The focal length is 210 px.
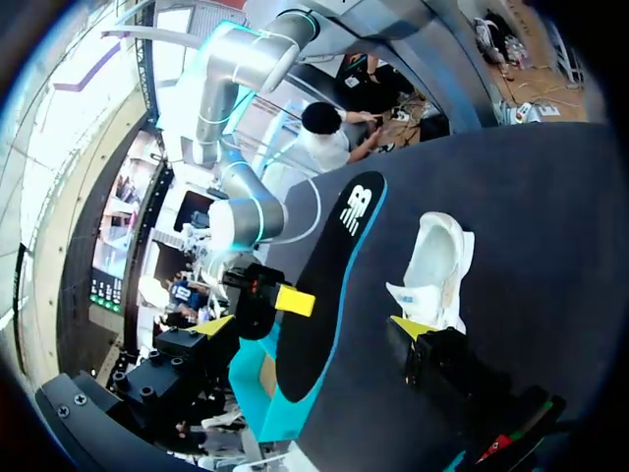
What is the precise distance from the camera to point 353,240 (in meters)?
0.19

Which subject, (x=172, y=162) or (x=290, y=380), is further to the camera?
(x=172, y=162)

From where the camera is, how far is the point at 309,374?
16.5 centimetres

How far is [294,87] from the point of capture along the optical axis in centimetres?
153.4

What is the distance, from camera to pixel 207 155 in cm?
57.3

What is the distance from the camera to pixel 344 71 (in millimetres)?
1562

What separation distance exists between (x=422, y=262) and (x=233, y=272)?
0.938 ft

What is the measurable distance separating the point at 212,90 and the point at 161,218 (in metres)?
6.28

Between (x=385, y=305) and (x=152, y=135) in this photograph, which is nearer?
(x=385, y=305)

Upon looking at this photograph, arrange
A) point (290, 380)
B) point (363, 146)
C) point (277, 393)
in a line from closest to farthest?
point (290, 380), point (277, 393), point (363, 146)

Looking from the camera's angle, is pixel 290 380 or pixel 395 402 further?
pixel 395 402

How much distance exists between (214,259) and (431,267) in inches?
15.66

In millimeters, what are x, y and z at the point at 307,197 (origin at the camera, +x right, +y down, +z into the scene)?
(-26, -193, 911)

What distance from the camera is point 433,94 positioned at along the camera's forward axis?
551 millimetres

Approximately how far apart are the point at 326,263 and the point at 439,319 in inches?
6.94

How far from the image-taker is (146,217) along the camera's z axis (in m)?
4.66

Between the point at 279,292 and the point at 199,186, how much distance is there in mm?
6576

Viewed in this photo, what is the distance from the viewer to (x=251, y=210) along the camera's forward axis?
416 millimetres

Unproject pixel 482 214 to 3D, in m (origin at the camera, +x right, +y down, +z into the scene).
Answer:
(0.319, -0.049, 0.294)

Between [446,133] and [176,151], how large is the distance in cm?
637.7

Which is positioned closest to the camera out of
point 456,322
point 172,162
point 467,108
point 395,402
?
point 456,322

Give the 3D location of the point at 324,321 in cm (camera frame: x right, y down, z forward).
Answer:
(1.1, 7.2, 17.7)

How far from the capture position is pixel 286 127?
2.49m
